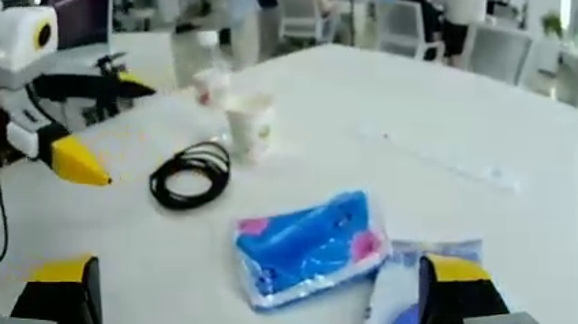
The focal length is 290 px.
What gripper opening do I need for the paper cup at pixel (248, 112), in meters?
0.058 meters.
